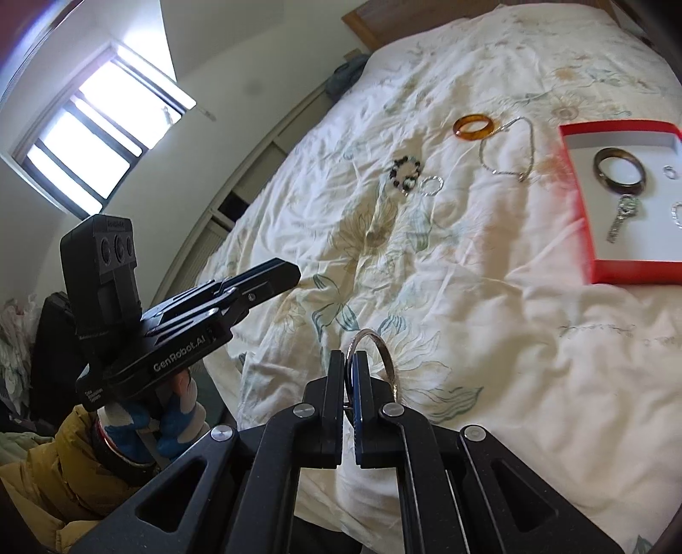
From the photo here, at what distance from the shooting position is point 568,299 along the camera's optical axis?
0.167 meters

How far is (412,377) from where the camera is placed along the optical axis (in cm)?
20.6

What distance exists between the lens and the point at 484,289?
0.726 feet

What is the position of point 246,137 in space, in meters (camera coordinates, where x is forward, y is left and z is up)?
(1.368, 0.640, 0.964)

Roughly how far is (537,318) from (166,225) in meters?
1.553

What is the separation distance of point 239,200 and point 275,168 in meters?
0.332

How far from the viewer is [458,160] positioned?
0.333m

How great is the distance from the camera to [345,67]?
1.488 meters

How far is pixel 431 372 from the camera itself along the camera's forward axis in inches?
7.82

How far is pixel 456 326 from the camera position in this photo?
0.213 metres

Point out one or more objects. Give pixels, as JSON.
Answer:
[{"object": "window", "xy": [98, 141]}, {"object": "thin silver bangle", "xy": [385, 359]}]

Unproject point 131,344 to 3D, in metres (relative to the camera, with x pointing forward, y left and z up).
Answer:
(0.114, 0.127, -0.031)

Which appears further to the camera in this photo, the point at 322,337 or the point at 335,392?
the point at 322,337

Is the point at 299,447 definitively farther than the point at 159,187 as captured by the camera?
No

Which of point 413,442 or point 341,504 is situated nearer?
point 413,442

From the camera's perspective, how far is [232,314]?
0.453 feet

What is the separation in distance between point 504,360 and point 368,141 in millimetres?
523

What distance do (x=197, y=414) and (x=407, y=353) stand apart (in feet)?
0.598
